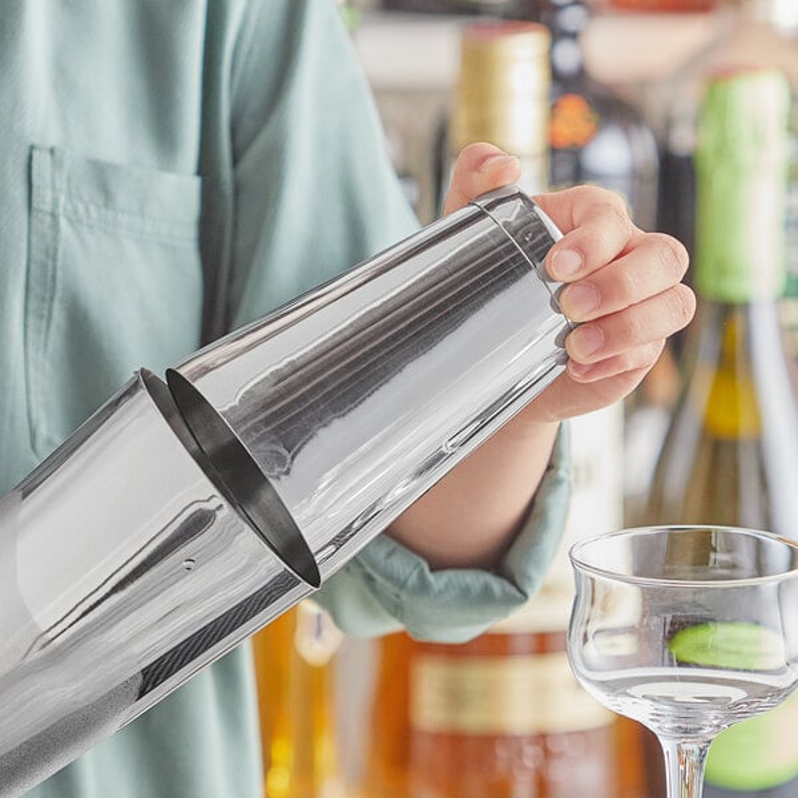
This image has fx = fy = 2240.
Question: Give me the longest visible dimension of the stainless steel shaker tin at (387,371). I need it in millimeters.
Answer: Approx. 130mm

Question: How wide do my fingers need to spread to hold the stainless steel shaker tin at (387,371) in millimeters?
Answer: Approx. 76mm

Question: depth from camera for the stainless steel shaker tin at (387,371)
I need it in millimeters.
Answer: Approx. 779mm

